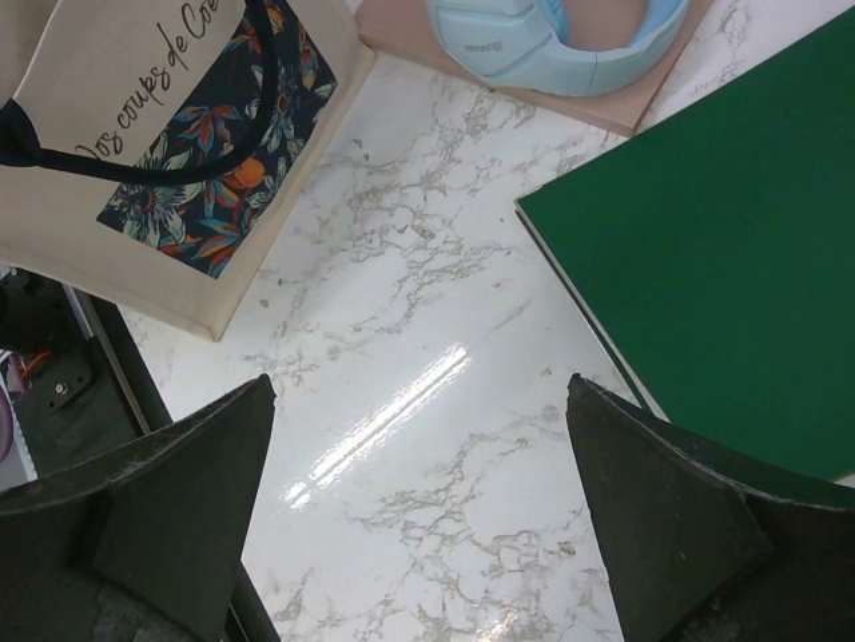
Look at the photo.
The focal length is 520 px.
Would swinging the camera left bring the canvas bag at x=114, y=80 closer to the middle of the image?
yes
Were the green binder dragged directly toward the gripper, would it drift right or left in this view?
left
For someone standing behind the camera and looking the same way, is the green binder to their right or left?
right
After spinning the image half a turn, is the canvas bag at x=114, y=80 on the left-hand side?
no
